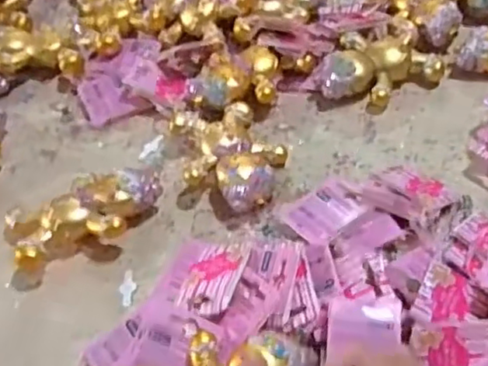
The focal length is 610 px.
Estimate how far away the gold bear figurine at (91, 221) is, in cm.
45.4
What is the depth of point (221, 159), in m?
0.474
